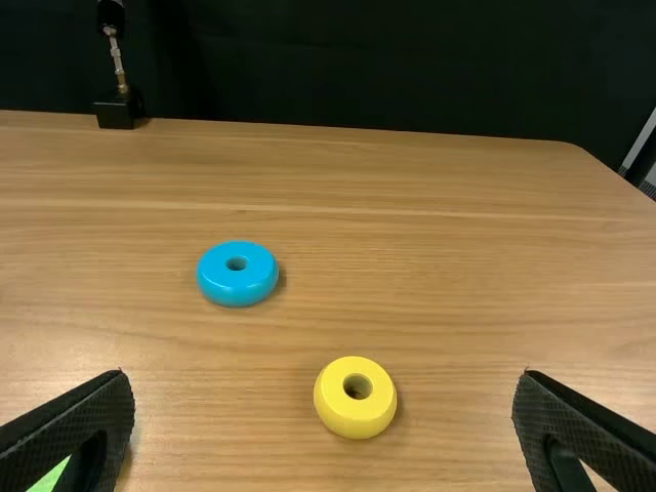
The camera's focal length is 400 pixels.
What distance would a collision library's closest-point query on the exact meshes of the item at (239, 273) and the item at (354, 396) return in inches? 3.2 inches
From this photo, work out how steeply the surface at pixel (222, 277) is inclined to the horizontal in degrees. 4 deg
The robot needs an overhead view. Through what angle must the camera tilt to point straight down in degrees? 52 deg
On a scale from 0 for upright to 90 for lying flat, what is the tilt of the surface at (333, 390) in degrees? 89 deg
